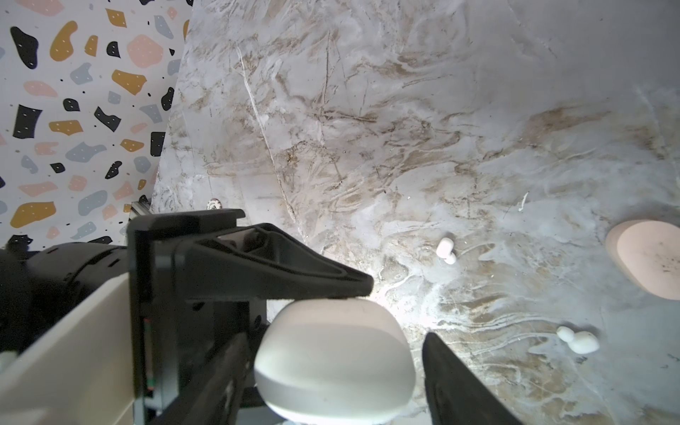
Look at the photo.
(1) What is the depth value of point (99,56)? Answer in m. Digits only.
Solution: 0.434
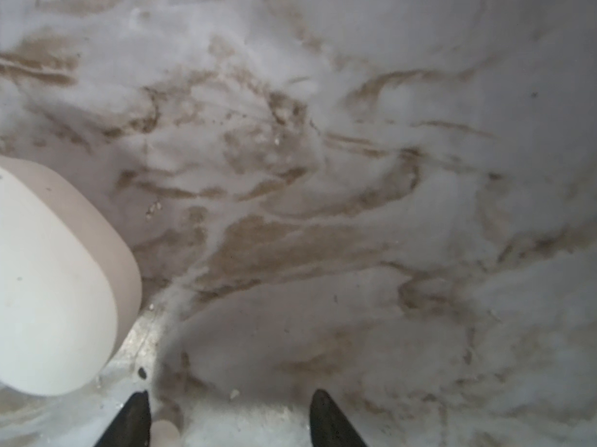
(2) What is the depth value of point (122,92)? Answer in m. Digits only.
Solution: 0.083
